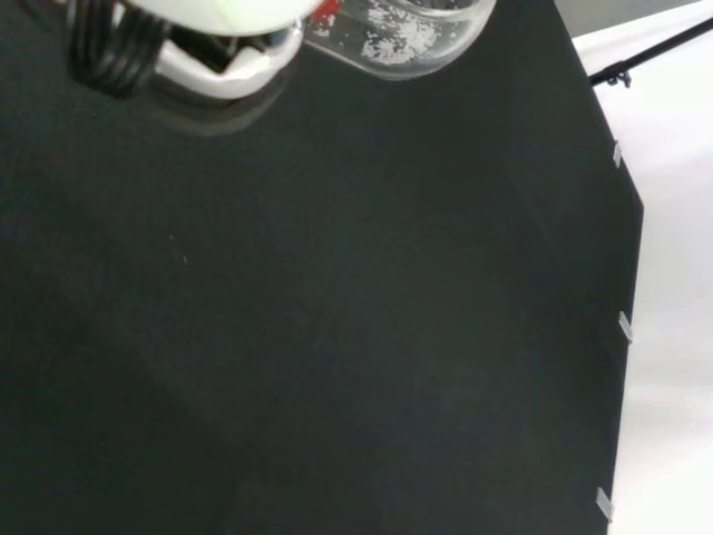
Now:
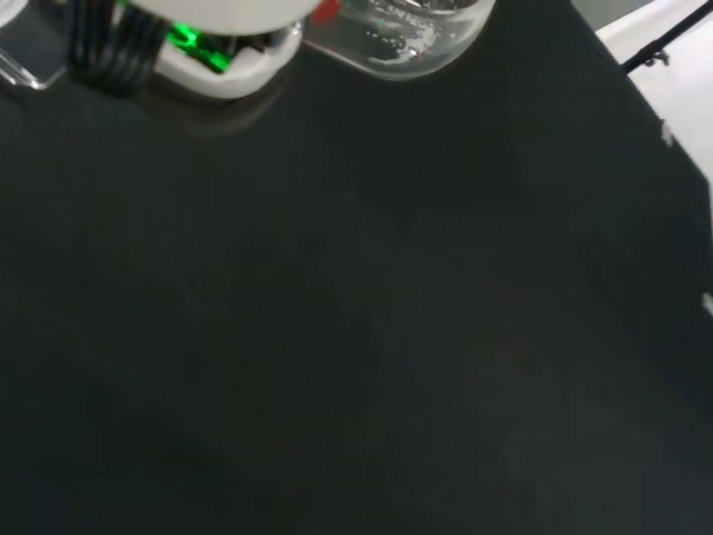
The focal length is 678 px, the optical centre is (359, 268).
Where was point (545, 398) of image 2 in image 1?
[475, 386]
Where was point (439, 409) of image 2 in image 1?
[385, 384]
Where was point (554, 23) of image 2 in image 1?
[540, 28]
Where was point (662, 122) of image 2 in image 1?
[615, 142]
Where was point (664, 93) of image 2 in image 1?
[620, 113]
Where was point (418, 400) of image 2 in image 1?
[368, 373]
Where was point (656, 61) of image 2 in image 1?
[619, 82]
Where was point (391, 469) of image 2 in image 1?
[335, 435]
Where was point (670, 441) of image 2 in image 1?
[571, 441]
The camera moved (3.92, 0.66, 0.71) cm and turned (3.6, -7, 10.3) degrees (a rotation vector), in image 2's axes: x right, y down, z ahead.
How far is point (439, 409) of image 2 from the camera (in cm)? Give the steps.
Same point in image 1: (385, 384)
Lens distortion: small
Without the rotation = (385, 384) rotated by (-3.6, 7, -10.3) degrees = (494, 416)
Disparity in x = 494 - 439 = 55 px
Pixels from centre = 494 - 359 = 135 px
Depth = (focal length * move right - pixels from centre * move ahead) / disparity = (678 * 3.92 - 135 * 0.71) / 55 = (2657.76 - 95.85) / 55 = 2561.91 / 55 = 46.6 cm
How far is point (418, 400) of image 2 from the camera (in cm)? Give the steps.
Same point in image 1: (368, 373)
Lens distortion: small
Without the rotation = (368, 373) rotated by (-3.6, 7, -10.3) degrees = (475, 407)
Disparity in x = 475 - 418 = 57 px
Pixels from centre = 475 - 359 = 116 px
Depth = (focal length * move right - pixels from centre * move ahead) / disparity = (678 * 3.92 - 116 * 0.71) / 57 = (2657.76 - 82.36) / 57 = 2575.4 / 57 = 45.2 cm
